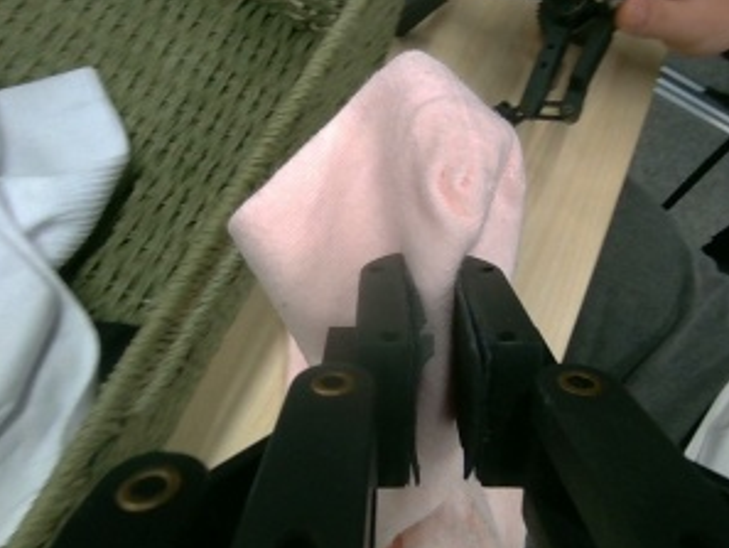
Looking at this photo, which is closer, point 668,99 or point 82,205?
point 82,205

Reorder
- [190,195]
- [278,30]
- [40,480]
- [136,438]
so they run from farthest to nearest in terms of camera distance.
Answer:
[278,30] > [190,195] > [40,480] > [136,438]

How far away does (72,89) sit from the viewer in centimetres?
27.2

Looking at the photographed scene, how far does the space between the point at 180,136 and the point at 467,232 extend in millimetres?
236

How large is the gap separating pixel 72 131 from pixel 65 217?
0.053 metres

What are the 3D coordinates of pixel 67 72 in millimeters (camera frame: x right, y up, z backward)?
(-158, 107, -284)

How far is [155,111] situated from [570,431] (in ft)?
0.938

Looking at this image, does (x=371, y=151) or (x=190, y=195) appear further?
(x=190, y=195)

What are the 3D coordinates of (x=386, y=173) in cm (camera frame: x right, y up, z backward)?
(0.5, 2.0, -10.7)

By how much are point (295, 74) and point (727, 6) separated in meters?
0.241

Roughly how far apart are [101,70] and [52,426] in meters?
0.185

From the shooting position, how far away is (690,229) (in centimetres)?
116.3

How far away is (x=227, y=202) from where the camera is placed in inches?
6.46

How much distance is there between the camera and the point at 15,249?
0.232m

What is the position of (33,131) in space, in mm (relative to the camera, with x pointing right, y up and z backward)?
(-163, 70, -263)

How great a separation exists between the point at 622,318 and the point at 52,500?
38.2cm

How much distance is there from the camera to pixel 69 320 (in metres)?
0.234

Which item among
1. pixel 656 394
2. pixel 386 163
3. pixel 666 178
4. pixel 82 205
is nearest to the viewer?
pixel 386 163

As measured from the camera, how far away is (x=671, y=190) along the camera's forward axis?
1145mm

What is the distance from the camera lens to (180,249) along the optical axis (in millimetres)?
273

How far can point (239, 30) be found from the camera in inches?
12.24

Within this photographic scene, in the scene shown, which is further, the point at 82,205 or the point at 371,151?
the point at 82,205

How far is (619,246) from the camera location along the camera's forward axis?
0.405 m
